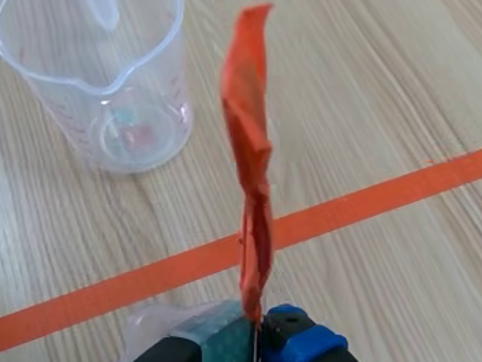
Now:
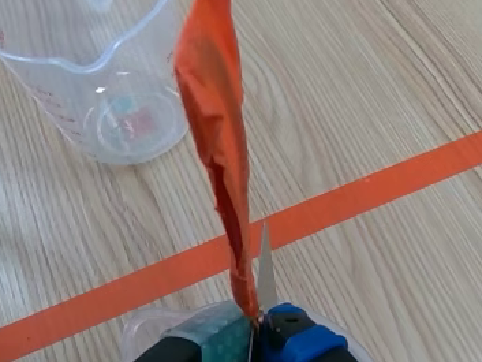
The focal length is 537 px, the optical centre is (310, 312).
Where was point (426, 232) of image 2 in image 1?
[395, 249]
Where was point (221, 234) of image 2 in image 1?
[211, 241]
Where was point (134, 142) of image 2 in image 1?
[134, 152]
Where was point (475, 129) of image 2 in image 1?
[442, 158]
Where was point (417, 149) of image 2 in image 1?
[390, 173]
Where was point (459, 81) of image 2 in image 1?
[431, 114]
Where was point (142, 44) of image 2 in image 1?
[151, 70]
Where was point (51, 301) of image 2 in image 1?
[52, 293]
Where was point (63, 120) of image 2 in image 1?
[72, 131]
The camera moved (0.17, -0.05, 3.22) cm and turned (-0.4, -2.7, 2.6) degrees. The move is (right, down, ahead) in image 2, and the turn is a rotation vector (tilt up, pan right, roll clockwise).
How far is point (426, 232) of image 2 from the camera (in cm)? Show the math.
In image 1: (395, 249)
Lens distortion: small
Without the rotation = (395, 249) rotated by (0.4, 2.7, -2.6) degrees = (418, 240)
Parallax in x = 418 - 426 = -8 px, too small to triangulate
Estimated depth ~ 27.8 cm
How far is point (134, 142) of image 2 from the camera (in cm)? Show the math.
In image 1: (134, 152)
Lens distortion: small
Without the rotation = (134, 152) rotated by (0.4, 2.7, -2.6) degrees = (154, 158)
Parallax in x = 154 - 134 = 20 px
Pixels from centre = 154 - 310 = -156 px
Depth = (focal length * move right - pixels from centre * move ahead) / parallax = (537 * 0.17 - (-156) * 3.22) / 20 = (91.29 - (-502.32)) / 20 = 593.61 / 20 = 29.7 cm
